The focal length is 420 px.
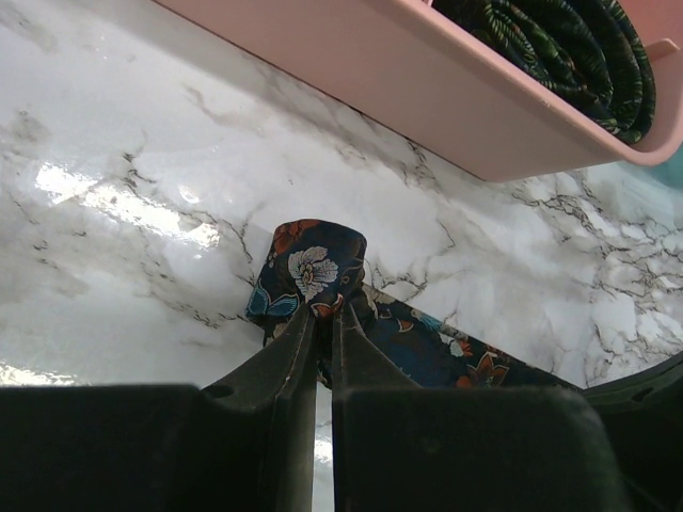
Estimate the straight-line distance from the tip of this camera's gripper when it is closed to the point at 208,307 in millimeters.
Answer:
57

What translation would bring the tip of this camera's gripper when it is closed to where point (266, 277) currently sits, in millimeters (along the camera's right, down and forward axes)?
(-24, -12, 15)

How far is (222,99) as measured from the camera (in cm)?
18.1

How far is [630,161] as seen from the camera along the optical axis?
0.15 metres

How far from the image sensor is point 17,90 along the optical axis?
0.15m

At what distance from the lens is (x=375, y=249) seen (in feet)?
0.67

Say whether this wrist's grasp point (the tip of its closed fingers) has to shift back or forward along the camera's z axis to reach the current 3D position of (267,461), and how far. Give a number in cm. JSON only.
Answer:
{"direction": "back", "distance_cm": 9.4}

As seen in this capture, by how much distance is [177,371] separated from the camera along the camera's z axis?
0.17 meters

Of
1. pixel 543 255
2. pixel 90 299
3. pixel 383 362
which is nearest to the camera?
pixel 383 362

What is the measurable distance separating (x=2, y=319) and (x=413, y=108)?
18.0 centimetres

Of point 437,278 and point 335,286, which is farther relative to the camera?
point 437,278

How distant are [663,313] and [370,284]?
0.739ft

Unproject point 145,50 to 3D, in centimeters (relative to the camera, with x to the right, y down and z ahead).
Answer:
(-8.2, -8.7, 17.0)

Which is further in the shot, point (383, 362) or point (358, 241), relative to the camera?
point (358, 241)

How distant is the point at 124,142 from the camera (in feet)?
0.55

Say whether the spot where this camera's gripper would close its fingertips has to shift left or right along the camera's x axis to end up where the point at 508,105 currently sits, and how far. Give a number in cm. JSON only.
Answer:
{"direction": "right", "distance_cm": 6.7}

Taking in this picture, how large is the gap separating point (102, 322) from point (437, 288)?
0.15 m

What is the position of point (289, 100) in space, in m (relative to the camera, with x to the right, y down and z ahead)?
(-0.025, -0.074, 0.192)

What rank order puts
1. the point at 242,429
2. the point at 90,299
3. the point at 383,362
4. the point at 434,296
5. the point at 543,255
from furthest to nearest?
the point at 543,255
the point at 434,296
the point at 90,299
the point at 383,362
the point at 242,429

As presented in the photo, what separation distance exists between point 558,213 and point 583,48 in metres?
0.11

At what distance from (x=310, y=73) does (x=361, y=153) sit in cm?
4.4

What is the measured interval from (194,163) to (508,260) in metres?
0.17

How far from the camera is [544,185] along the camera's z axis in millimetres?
249

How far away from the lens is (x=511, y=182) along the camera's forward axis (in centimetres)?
24.0

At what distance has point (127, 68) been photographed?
0.17 meters

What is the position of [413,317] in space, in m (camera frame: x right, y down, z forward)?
(0.035, 0.028, 0.210)

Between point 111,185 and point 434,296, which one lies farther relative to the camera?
point 434,296
